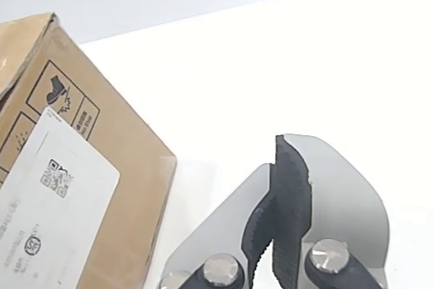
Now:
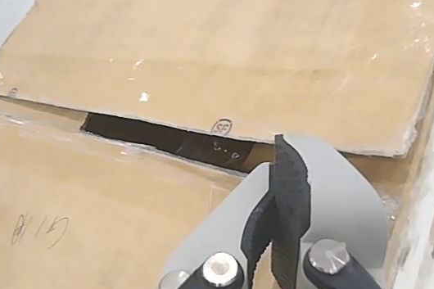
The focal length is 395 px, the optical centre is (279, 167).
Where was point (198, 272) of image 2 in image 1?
on the gripper
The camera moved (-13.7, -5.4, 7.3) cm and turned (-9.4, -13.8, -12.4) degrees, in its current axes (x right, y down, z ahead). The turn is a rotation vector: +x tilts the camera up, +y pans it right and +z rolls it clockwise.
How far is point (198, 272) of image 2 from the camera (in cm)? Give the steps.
Same point in image 1: it moves with the camera, so can't triangulate
Depth by eye ≈ 8.6 cm
